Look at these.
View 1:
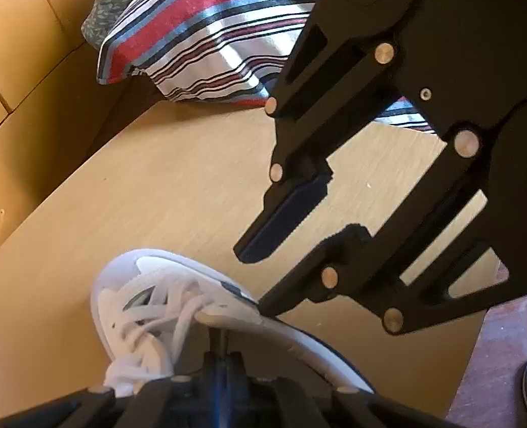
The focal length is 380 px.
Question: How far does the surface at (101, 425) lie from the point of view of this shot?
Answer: about 74 mm

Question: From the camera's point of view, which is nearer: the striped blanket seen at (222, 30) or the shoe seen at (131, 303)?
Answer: the shoe

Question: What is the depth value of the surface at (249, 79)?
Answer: about 466 mm

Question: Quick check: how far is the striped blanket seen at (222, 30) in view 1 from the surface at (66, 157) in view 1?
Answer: about 641 mm

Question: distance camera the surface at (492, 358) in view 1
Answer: about 504 mm

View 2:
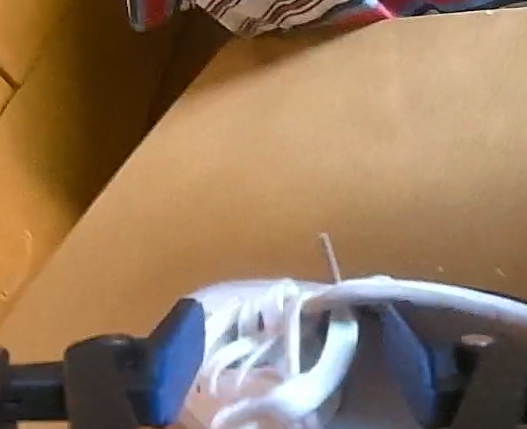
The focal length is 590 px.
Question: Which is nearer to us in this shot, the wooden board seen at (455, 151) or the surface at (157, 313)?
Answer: the wooden board seen at (455, 151)

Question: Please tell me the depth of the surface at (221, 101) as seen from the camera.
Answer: about 566 mm

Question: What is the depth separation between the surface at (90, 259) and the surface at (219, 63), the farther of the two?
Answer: about 120 mm

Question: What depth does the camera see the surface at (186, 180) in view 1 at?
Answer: about 414 mm

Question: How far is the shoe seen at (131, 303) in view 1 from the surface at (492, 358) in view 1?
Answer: about 573 mm

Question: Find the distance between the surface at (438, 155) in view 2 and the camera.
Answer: about 356 mm

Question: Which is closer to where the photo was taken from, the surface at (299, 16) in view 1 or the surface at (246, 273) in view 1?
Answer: the surface at (246, 273) in view 1

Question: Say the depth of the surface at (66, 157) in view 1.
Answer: about 871 mm

